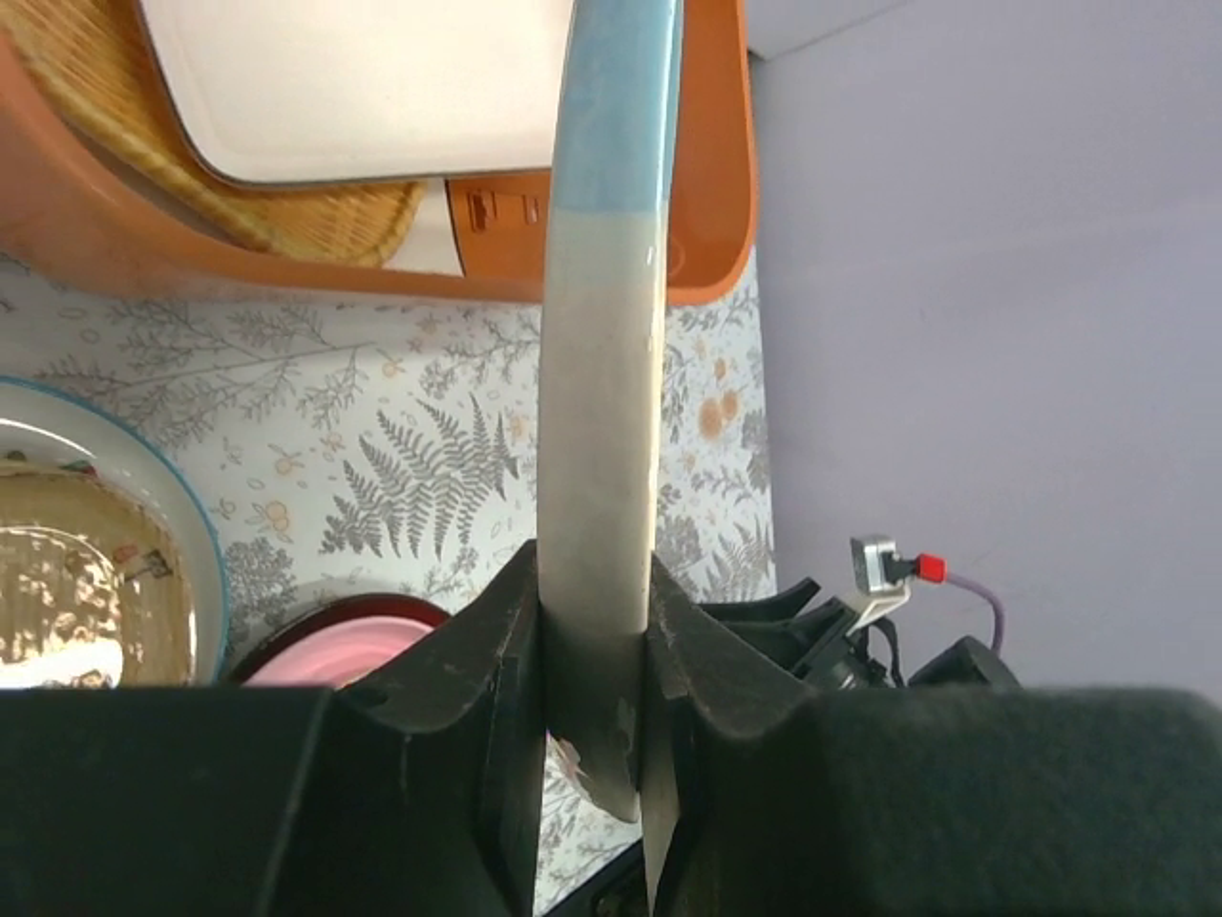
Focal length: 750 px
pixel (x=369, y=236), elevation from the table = 6 centimetres.
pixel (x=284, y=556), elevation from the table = 0 centimetres.
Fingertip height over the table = 29 centimetres.
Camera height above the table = 39 centimetres.
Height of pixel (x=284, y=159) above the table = 8 centimetres.
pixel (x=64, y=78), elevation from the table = 7 centimetres.
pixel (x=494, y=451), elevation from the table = 0 centimetres.
